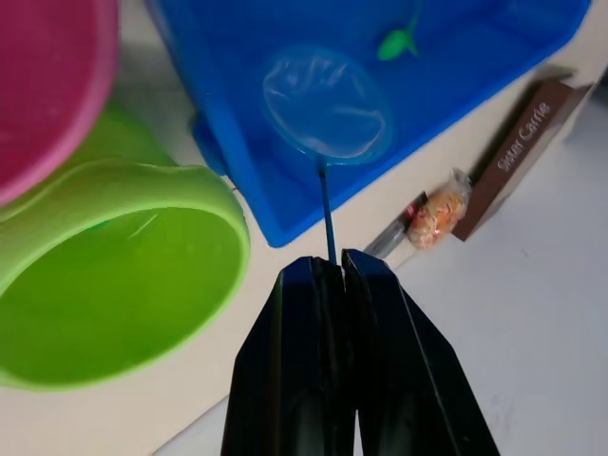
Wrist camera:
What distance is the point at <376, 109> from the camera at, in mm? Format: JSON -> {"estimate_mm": 197}
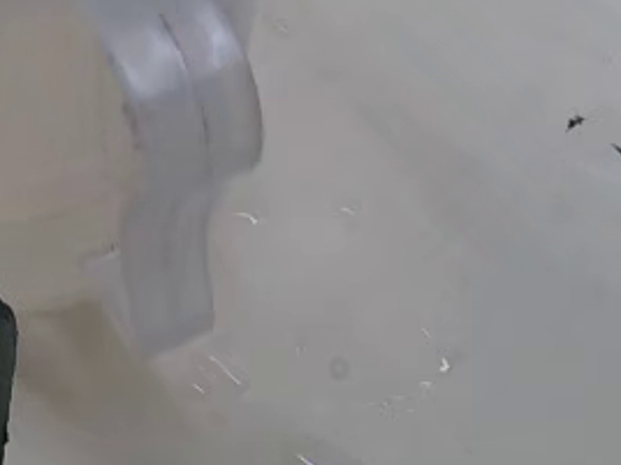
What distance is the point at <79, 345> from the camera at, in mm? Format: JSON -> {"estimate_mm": 147}
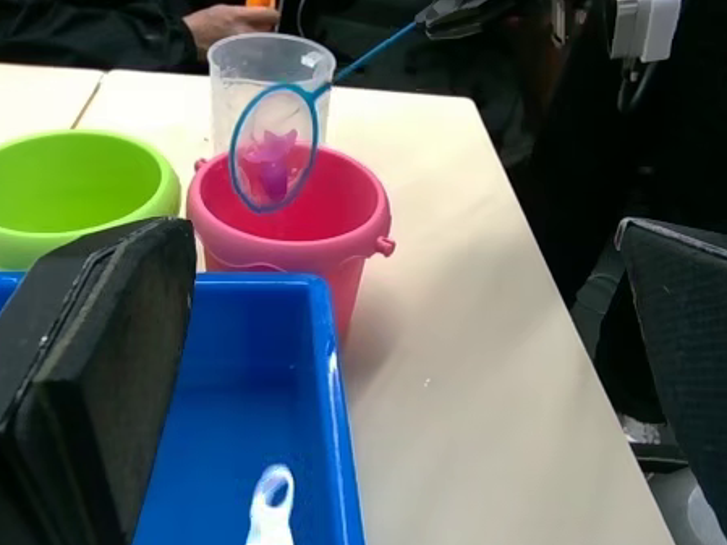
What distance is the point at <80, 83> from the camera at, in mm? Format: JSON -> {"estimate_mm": 655}
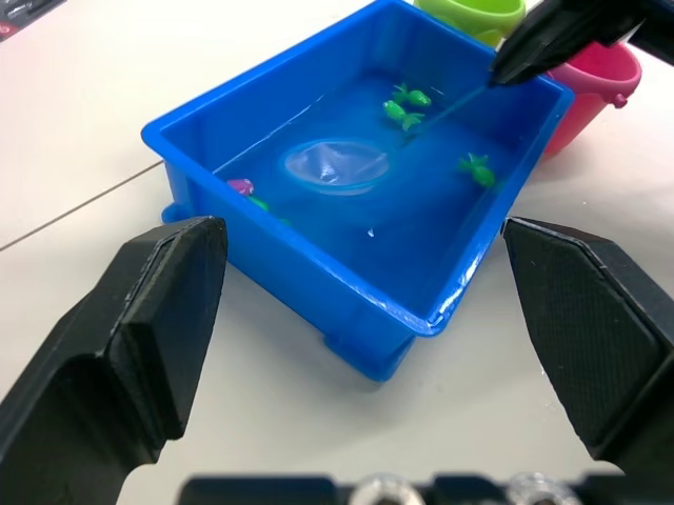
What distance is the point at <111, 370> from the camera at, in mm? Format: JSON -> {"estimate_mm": 55}
